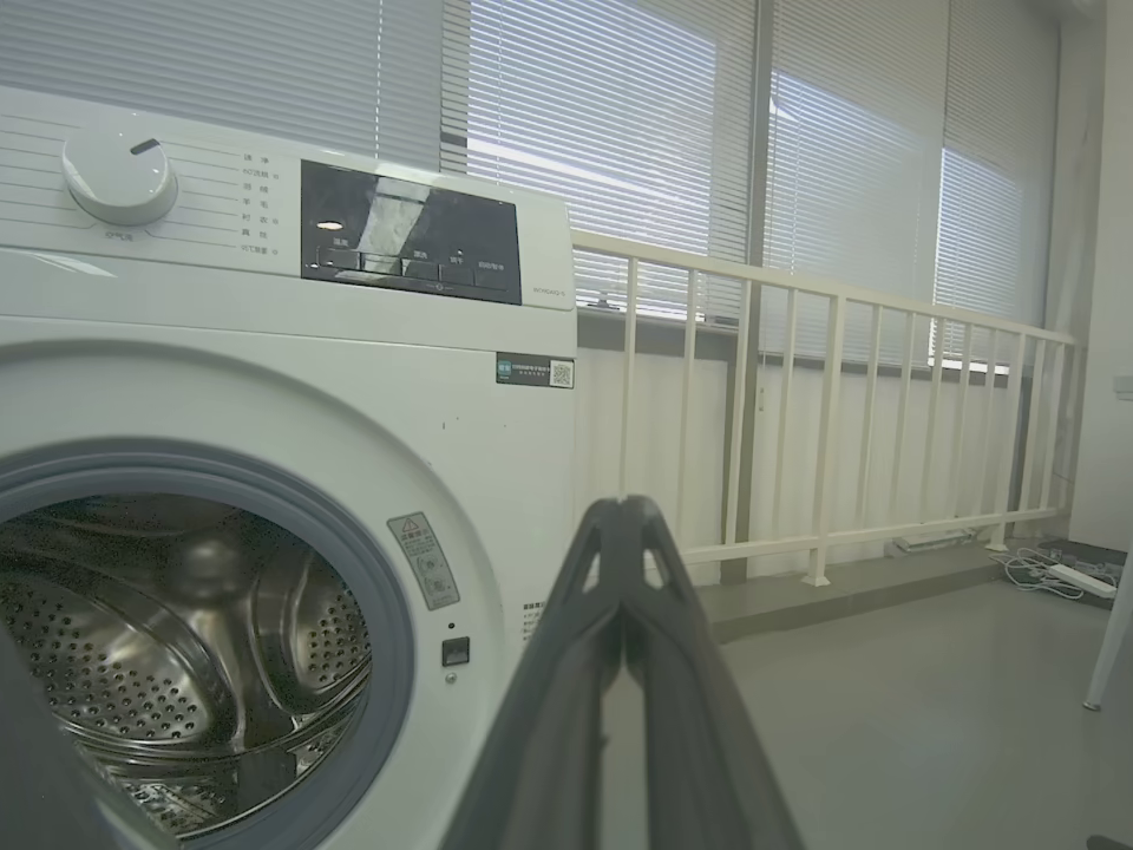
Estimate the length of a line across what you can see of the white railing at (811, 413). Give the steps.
Physical size ≈ 79.4 cm
Edge pixels: (784, 553), (837, 281)
Size in the image = sqrt((837 - 784)^2 + (553 - 281)^2) = 277 px
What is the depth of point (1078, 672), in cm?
140.5
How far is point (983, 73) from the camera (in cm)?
211.2
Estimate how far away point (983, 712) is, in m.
1.223
